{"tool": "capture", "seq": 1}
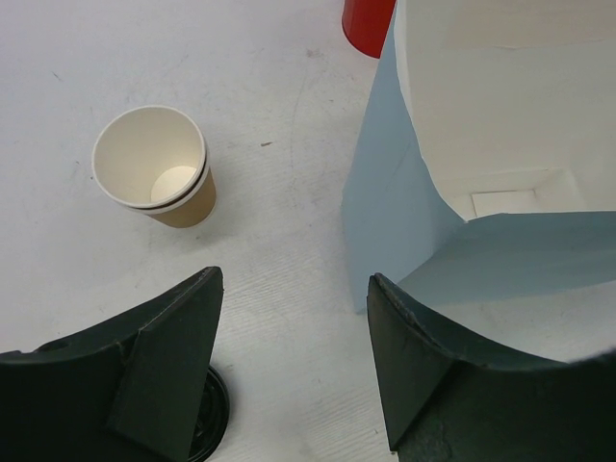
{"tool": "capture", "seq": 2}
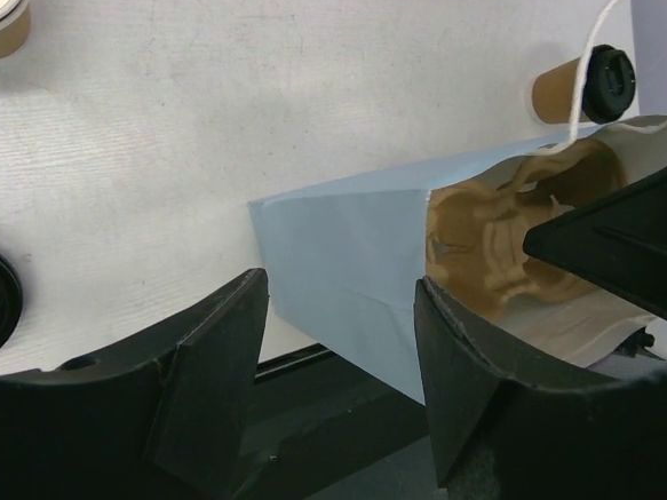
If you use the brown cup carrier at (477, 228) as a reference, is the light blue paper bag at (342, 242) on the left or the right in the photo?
left
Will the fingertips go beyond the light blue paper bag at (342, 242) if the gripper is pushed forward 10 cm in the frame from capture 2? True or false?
true
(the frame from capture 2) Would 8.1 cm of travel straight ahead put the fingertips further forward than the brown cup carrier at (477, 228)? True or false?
false
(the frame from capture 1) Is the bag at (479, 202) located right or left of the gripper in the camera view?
right
